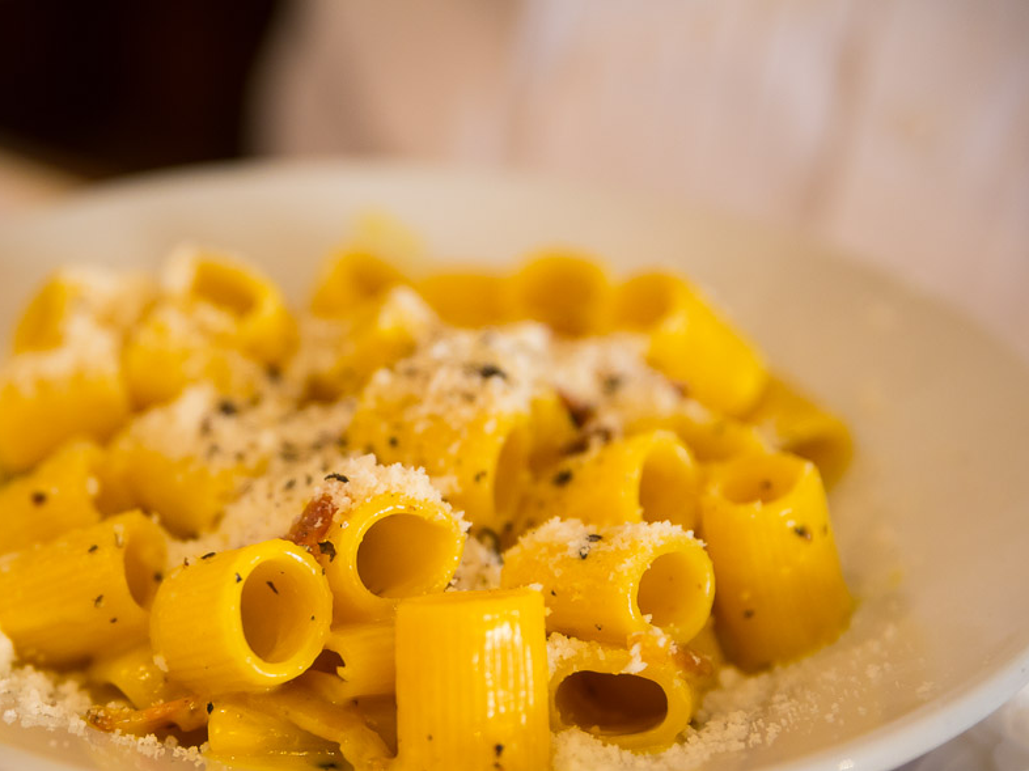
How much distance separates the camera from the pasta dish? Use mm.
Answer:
281 mm
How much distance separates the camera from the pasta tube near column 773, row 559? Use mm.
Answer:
294 mm
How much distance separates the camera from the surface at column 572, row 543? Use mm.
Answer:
289 mm
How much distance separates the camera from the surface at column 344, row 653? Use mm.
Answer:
278 mm
